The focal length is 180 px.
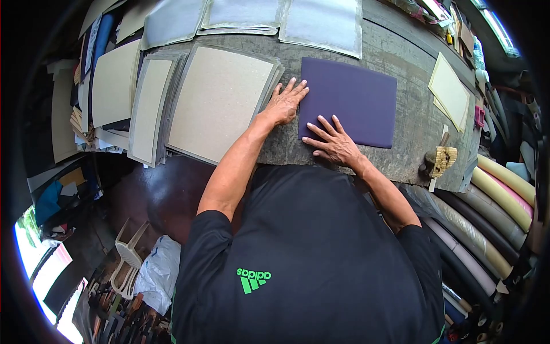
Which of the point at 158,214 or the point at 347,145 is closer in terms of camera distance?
the point at 347,145

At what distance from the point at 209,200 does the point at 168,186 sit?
144.2 cm

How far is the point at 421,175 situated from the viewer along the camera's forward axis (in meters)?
0.549

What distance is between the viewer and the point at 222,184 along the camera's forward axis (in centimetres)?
31.6

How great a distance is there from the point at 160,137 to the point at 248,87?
0.301 m

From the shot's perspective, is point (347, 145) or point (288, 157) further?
point (288, 157)

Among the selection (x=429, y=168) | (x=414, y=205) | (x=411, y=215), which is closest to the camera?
(x=411, y=215)

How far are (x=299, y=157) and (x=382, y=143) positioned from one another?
0.948 ft

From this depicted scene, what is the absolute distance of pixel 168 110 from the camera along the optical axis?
411mm

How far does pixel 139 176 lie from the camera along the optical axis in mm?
1309

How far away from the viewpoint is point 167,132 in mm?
440

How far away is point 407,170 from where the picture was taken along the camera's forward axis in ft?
1.806

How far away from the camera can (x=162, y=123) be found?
0.410 m

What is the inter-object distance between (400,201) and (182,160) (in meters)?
1.557

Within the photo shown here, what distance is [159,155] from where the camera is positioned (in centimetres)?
45.1

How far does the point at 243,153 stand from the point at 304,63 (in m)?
0.329

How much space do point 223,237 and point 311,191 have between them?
6.56 inches

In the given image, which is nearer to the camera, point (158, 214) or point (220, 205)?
point (220, 205)

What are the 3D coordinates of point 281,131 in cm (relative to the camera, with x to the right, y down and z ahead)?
(0.2, -14.5, 50.2)

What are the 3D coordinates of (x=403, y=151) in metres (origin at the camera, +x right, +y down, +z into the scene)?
(0.443, -0.106, 0.522)

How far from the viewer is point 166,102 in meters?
0.387

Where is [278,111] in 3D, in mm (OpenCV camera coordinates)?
(-5, -159, 383)

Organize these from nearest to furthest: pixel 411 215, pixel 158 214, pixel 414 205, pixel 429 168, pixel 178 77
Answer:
pixel 411 215 < pixel 178 77 < pixel 429 168 < pixel 414 205 < pixel 158 214
